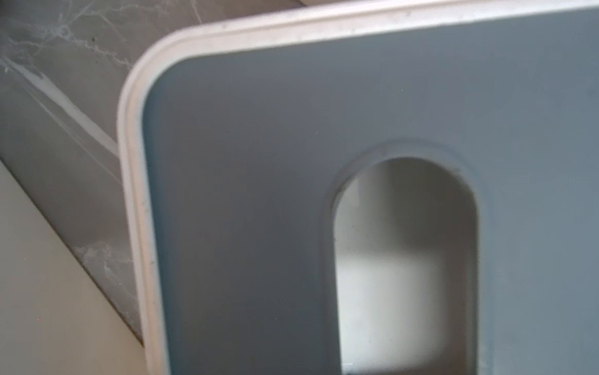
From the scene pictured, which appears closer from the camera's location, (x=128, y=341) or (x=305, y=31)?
(x=305, y=31)

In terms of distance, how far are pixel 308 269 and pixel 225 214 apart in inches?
0.88

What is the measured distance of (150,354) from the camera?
0.257 feet

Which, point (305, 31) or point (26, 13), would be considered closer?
point (305, 31)

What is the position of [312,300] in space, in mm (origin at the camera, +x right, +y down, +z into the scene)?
(2, 24, 80)

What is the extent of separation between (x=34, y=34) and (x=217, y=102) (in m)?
0.11

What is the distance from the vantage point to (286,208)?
3.06 inches

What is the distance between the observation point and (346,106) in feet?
0.26

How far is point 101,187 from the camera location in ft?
0.43

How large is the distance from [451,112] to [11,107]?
0.514 feet

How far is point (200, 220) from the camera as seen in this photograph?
0.250ft

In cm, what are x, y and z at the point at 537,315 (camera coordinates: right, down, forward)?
(5.3, 2.7, 8.6)

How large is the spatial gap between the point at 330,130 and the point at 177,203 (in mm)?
37

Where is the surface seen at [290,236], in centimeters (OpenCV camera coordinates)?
(-0.3, 1.0, 7.8)

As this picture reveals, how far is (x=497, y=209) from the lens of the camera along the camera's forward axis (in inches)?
3.27

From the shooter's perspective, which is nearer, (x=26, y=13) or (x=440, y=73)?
(x=440, y=73)

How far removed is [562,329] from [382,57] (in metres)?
0.07

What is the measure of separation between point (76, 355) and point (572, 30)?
0.520ft

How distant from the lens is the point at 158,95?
0.07 metres

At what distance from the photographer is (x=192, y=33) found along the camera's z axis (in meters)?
0.07

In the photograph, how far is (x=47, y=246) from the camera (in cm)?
12.5
